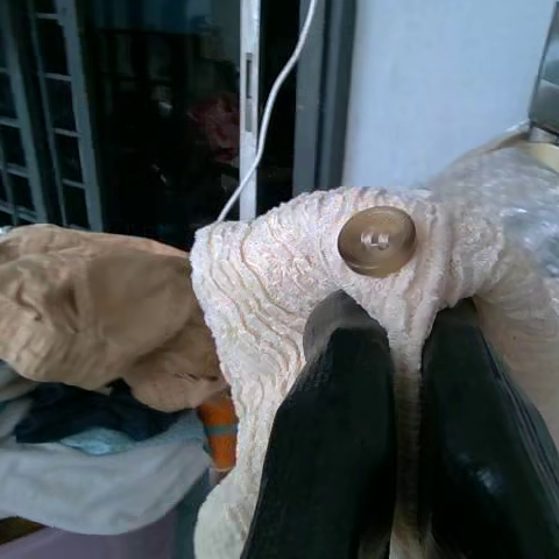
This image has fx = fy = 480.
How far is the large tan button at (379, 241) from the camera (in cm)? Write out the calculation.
Real size: about 1.3 cm
Opposite edges: (338, 241), (416, 241)
Size in pixels = 416 - 338 = 78 px
Distance from the camera = focal length * real size / size in pixels = 480 * 1.3 / 78 = 8.0 cm
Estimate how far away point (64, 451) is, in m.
0.378
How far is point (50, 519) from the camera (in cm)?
35.9
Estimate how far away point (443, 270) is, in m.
0.076
